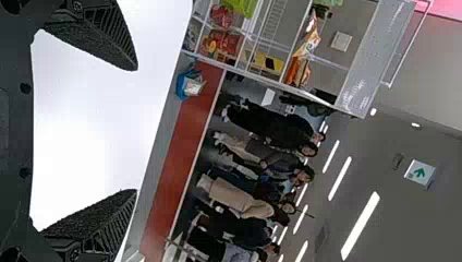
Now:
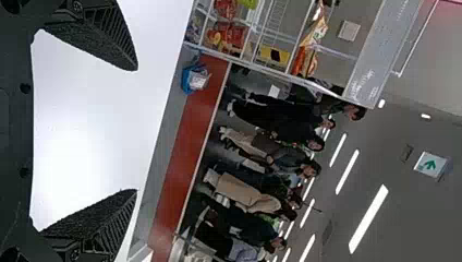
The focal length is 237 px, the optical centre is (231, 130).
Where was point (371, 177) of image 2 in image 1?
[362, 183]
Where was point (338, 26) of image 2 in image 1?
[331, 36]
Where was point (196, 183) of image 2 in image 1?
[190, 188]
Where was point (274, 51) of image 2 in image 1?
[268, 60]
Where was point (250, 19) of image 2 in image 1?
[245, 27]
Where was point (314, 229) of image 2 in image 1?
[307, 236]
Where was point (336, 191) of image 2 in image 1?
[328, 197]
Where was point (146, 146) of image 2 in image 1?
[141, 155]
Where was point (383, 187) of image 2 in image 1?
[374, 193]
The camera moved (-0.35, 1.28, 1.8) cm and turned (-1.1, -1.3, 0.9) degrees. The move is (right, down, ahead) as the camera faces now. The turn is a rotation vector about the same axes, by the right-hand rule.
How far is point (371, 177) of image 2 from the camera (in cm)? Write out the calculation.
In image 1: (362, 183)
Lens distortion: small
Corrected for the turn = (362, 183) rotated by (1.1, 1.3, -0.9) degrees = (369, 177)
Shift in x = 369 - 371 = -2 px, too small to triangulate
Depth ≈ 445.7 cm
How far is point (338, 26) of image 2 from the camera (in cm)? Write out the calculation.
In image 1: (331, 36)
Lens distortion: small
Corrected for the turn = (331, 36) rotated by (1.1, 1.3, -0.9) degrees = (337, 28)
Shift in y = 28 - 26 = 2 px, too small to triangulate
Depth ≈ 182.9 cm
